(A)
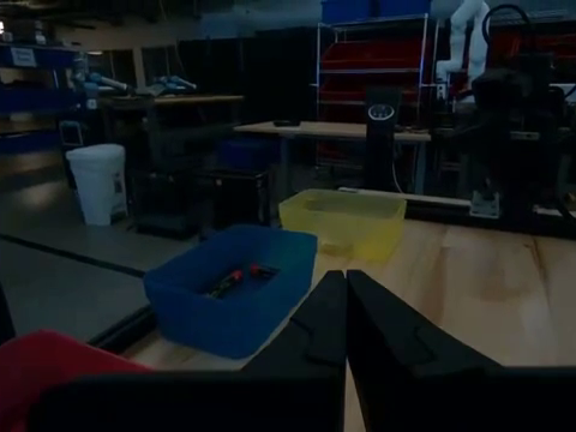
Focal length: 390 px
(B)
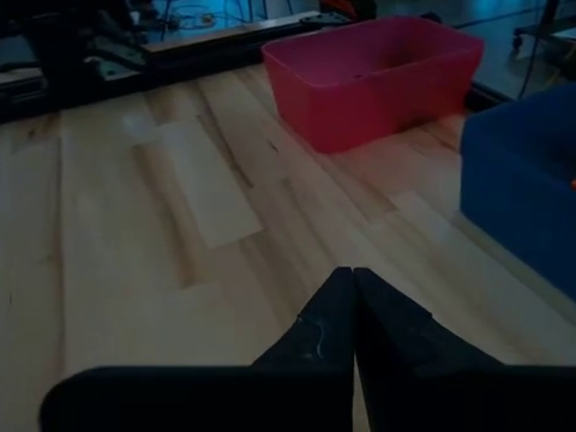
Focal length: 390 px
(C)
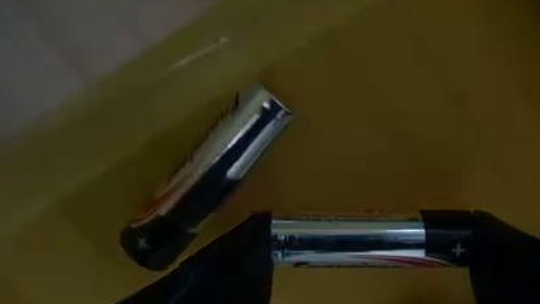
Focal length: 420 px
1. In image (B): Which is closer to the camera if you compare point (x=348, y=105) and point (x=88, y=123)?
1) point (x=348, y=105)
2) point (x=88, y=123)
1) point (x=348, y=105)
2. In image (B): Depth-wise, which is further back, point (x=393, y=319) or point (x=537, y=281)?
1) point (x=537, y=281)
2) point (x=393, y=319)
1) point (x=537, y=281)
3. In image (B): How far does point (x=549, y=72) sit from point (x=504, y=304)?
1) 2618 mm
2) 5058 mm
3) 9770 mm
1) 2618 mm
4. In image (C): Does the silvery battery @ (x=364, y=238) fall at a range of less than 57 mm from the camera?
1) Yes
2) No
2) No
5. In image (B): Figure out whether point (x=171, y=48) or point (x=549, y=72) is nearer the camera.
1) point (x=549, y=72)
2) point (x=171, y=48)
2) point (x=171, y=48)
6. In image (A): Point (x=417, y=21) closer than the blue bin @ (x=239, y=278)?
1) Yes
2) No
2) No
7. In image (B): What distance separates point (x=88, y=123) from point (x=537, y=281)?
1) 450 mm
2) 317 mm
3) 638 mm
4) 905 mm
1) 450 mm
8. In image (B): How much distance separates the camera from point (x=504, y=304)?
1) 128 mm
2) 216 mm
2) 216 mm
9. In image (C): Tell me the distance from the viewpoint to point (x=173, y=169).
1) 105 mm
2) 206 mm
1) 105 mm
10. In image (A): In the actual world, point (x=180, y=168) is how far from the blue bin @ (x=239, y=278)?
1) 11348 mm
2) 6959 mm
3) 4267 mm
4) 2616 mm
4) 2616 mm
